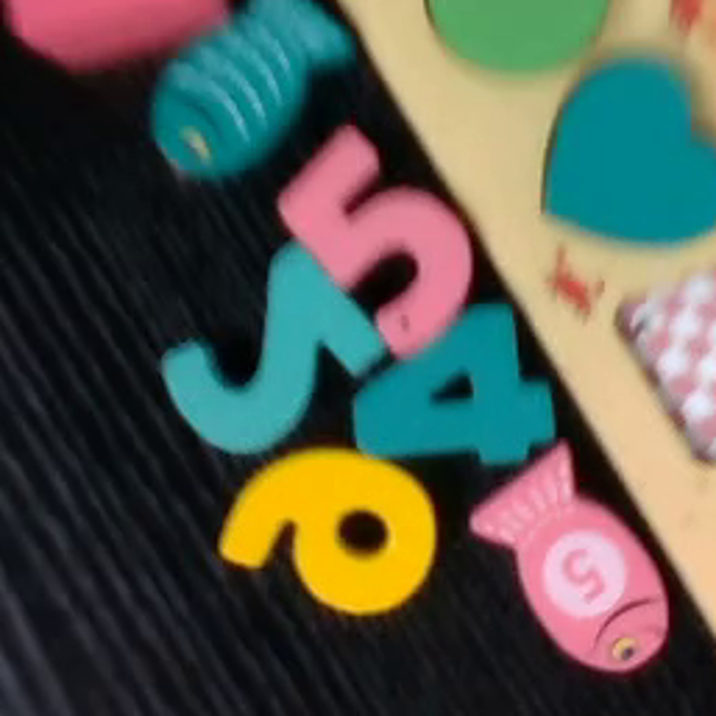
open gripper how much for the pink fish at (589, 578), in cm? 2.3
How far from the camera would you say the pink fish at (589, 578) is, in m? 0.323
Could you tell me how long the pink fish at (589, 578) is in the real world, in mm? 42
